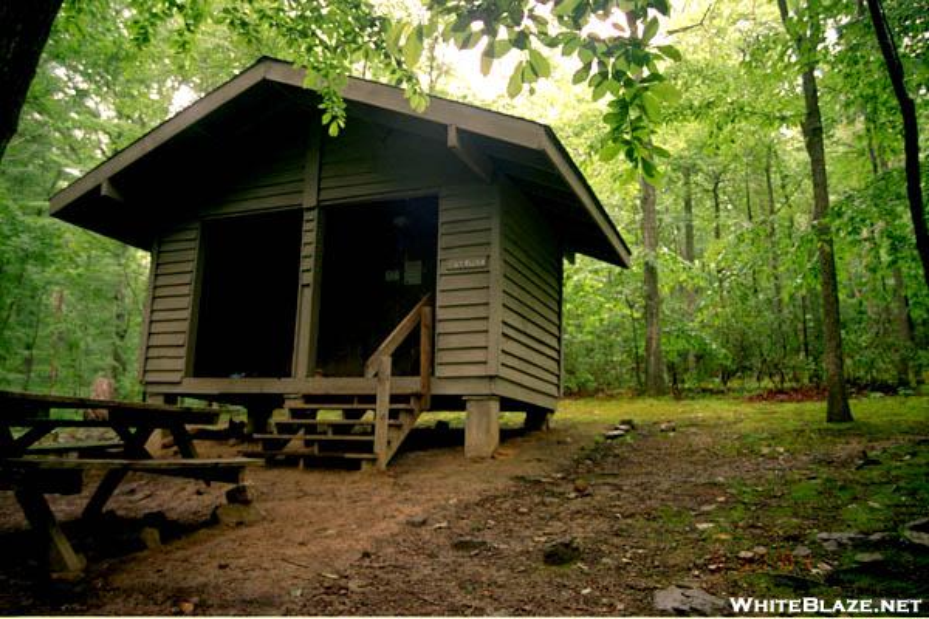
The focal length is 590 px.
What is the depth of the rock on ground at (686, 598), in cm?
320.4
